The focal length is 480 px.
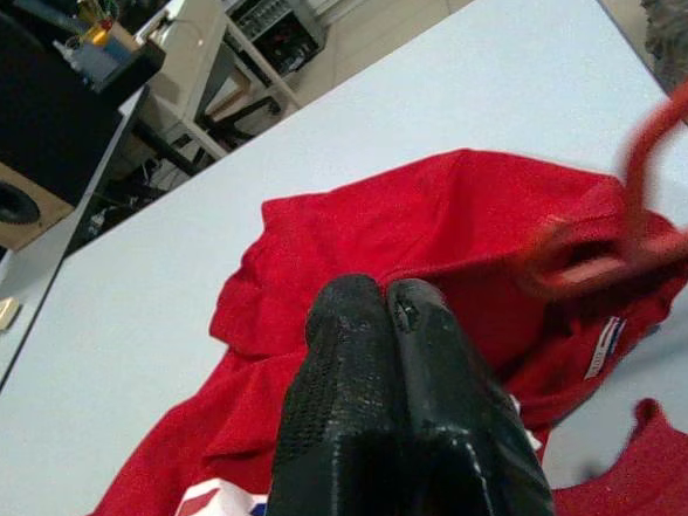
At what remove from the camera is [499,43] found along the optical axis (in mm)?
369

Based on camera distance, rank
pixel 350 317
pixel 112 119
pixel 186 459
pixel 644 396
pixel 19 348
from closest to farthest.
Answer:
pixel 350 317 < pixel 644 396 < pixel 186 459 < pixel 19 348 < pixel 112 119

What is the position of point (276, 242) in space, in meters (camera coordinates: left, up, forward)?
(0.053, 0.012, 0.374)

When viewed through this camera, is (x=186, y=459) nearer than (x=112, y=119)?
Yes

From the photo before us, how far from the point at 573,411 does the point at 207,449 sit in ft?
0.614

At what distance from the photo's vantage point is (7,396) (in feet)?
1.919

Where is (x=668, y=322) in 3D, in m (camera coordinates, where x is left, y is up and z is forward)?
(-0.129, -0.026, 0.188)

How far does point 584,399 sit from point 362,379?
0.166 metres

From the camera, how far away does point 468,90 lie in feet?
1.181

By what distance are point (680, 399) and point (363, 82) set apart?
382 mm

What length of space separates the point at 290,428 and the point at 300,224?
1.026 feet

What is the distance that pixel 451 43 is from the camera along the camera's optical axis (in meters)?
0.410

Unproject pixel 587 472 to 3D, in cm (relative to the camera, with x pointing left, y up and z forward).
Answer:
(-9.1, -8.0, 17.6)

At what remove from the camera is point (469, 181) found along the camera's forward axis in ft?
0.925

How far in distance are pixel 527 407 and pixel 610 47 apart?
23.8 cm

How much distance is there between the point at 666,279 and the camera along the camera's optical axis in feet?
0.598

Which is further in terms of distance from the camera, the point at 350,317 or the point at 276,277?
the point at 276,277

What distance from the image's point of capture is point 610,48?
0.974 ft

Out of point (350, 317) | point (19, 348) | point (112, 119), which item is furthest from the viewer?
point (112, 119)

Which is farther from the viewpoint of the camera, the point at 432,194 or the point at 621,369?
the point at 432,194

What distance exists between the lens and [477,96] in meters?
0.349

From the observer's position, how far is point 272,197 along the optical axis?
448 mm

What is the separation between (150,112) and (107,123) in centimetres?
14.4
